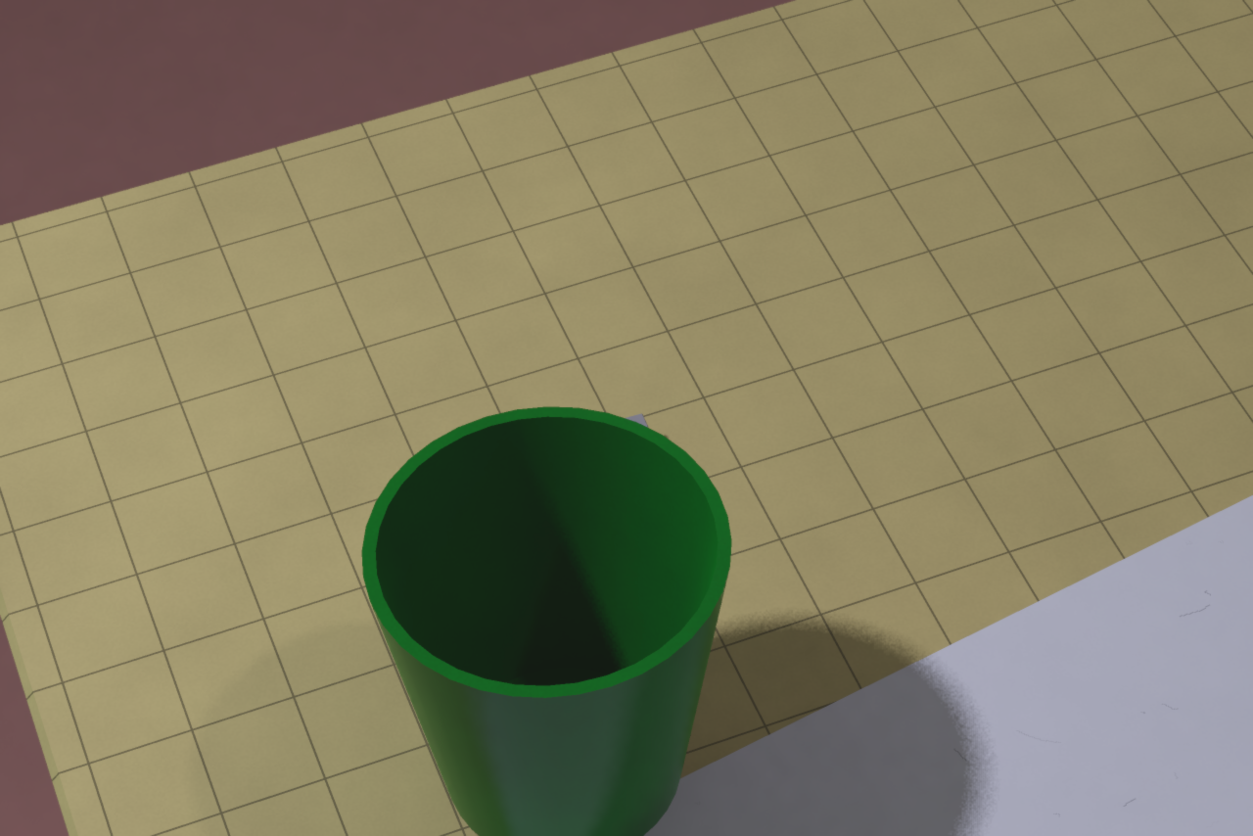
### Measure how far the cup @ <551, 600> and the surface at <474, 124> are from each other. (in millimeters) A rough figure will do. Number only.
195

### How far does the camera sit from the cup @ <551, 600>? (in millimeters) A rough figure will do. Number only.
702

### what is distance of the surface at <913, 599> to the camera
(in millimeters) A rough figure will do. Number only.
734

### Work out whether the surface at <620, 608> or the surface at <474, 124> is the more distant one.
surface at <474, 124>

### Estimate how far from the lens the surface at <318, 759> is. (in millimeters) A rough figure will do. Number only.
708

